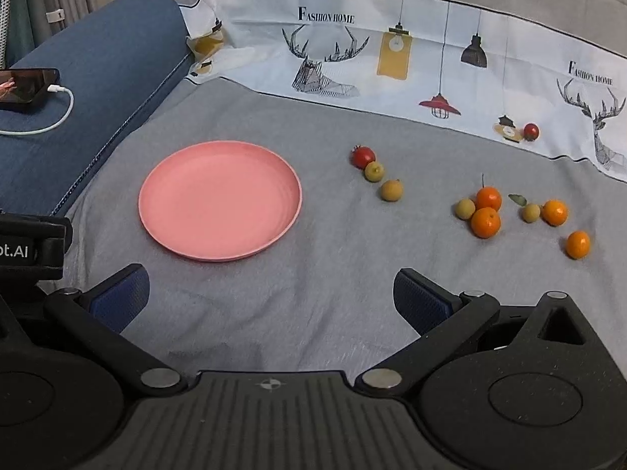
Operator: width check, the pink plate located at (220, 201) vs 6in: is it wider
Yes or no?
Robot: yes
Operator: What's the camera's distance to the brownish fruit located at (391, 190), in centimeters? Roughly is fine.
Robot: Roughly 47cm from the viewpoint.
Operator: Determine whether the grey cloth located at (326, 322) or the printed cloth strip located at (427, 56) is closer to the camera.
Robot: It looks like the grey cloth is nearer.
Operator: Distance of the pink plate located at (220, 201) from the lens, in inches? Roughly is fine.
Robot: It's about 18in away.
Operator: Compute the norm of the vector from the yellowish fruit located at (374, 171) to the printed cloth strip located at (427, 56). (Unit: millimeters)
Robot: About 346mm apart.
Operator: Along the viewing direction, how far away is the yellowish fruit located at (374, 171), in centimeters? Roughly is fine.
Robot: Looks like 50cm.
